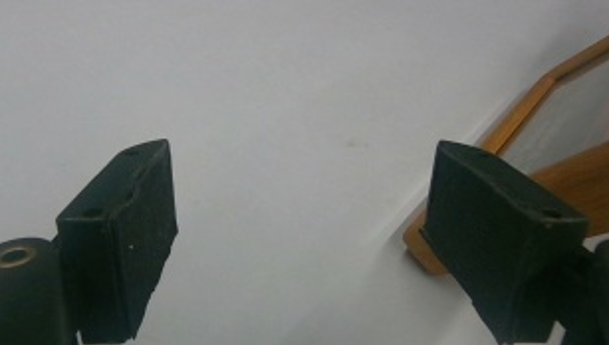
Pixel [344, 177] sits 0.210 m from the camera.
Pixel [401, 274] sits 0.177 m from the camera.
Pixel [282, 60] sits 0.274 m from the camera.
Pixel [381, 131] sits 0.239 m from the camera.
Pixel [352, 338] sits 0.155 m from the camera.
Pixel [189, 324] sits 0.148 m from the camera.
